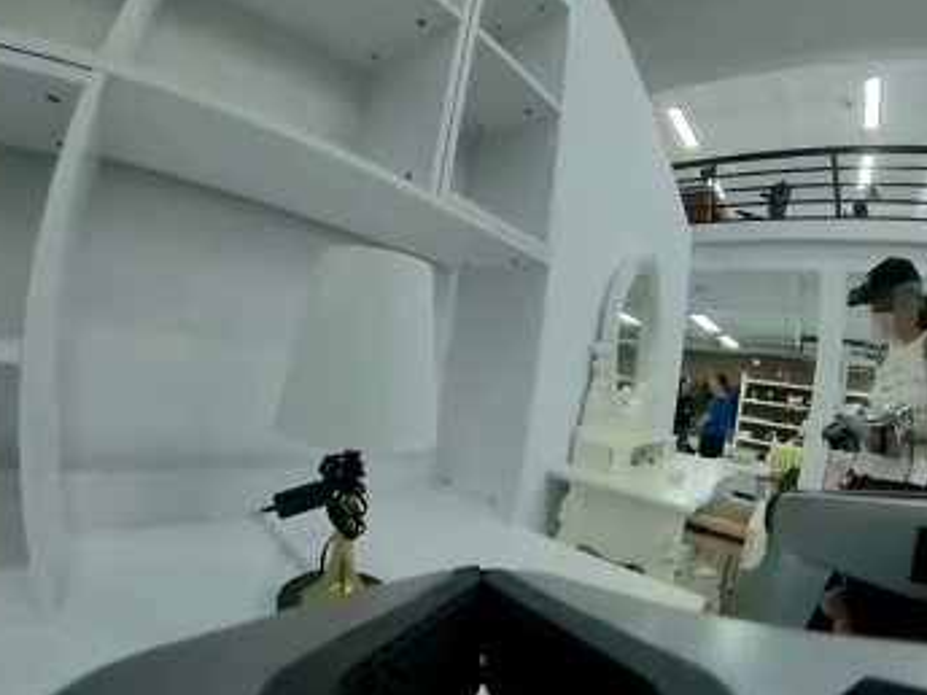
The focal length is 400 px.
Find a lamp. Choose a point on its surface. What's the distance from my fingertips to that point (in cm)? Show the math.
Where the fingertips would meet: pixel (506, 551), depth: about 11.0 cm
Lamp: pixel (362, 367), depth: about 33.0 cm
Ahead = object depth - fingertip depth = 33.0 - 11.0 = 22.0 cm
Right of the fingertips: about -10.5 cm
Down from the fingertips: about -5.1 cm
Total distance = sqrt(ahead^2 + right^2 + down^2) = sqrt(22.0^2 + (-10.5)^2 + (-5.1)^2) = 24.9 cm
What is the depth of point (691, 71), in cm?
380.4
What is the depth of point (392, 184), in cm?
48.3
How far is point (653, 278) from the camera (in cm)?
170.0
